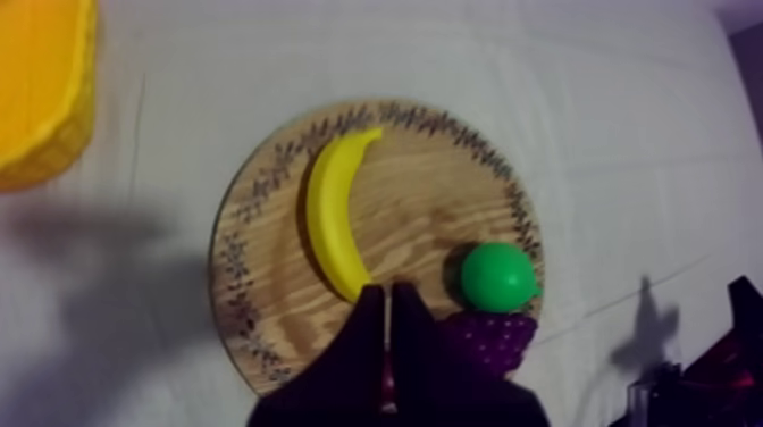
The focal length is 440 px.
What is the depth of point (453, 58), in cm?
46.0
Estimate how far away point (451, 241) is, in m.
0.420
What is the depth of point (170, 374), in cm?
31.8
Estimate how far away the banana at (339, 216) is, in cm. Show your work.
Physical span ≈ 12.6 cm
Edges: (334, 286), (346, 136)
Span in pixels = √((346 - 334)² + (286 - 136)²) = 150 px
Distance = focal length · physical span / span in pixels = 440 · 12.6 / 150 = 37.0 cm
